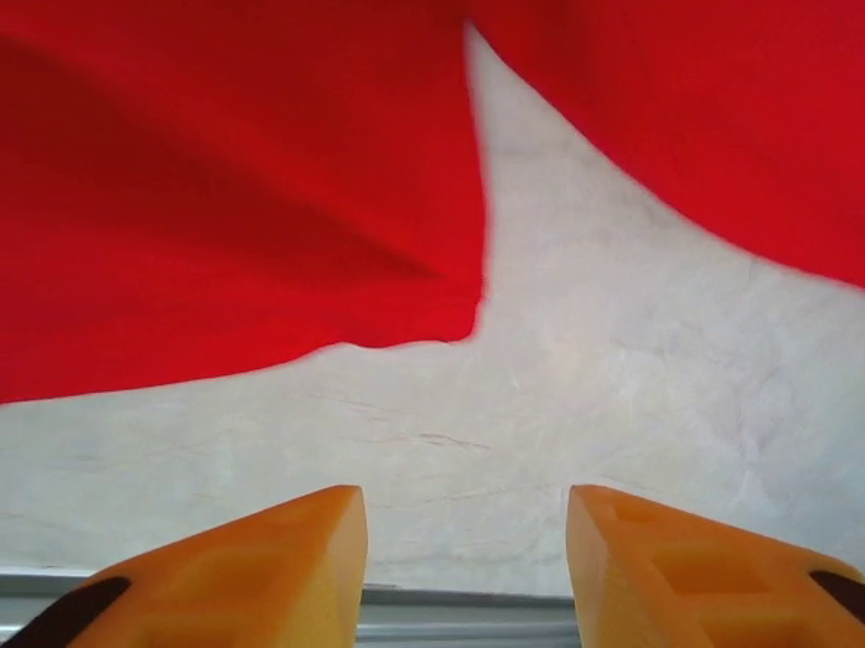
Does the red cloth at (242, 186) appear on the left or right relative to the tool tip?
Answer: Left.
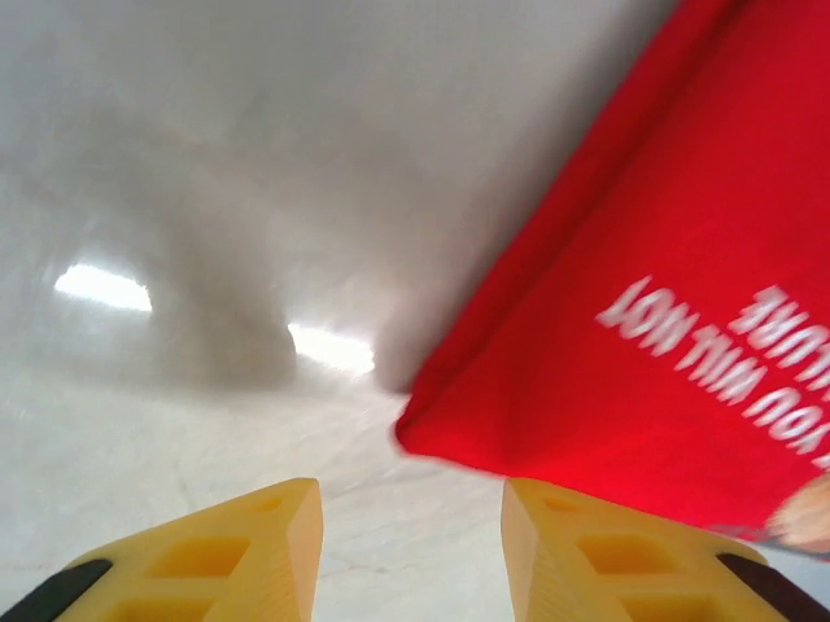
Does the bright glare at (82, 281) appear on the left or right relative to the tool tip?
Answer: Left.
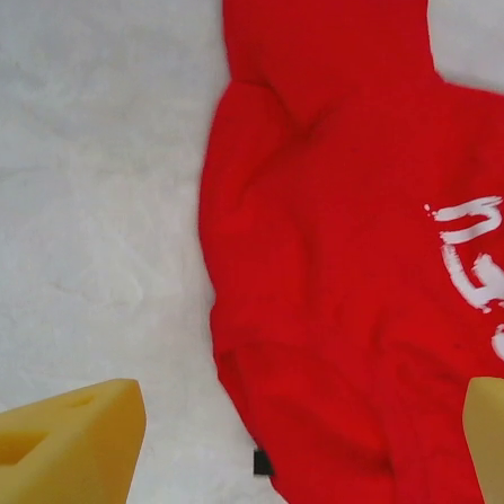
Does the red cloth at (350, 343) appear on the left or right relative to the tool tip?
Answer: Right.
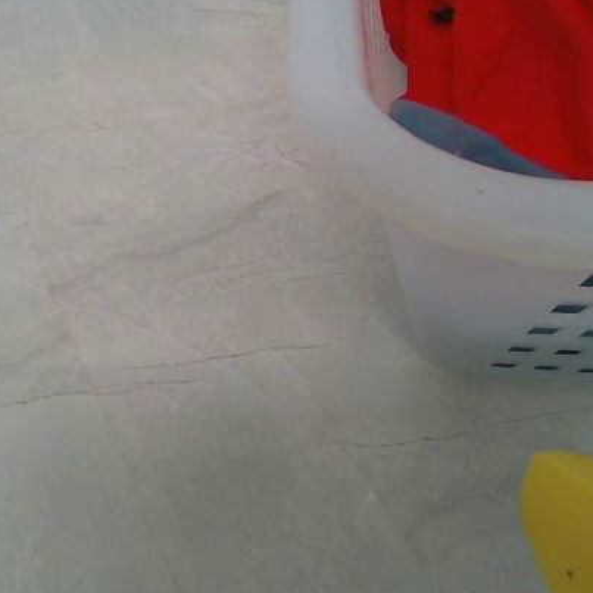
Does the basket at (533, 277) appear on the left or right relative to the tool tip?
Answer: Right.
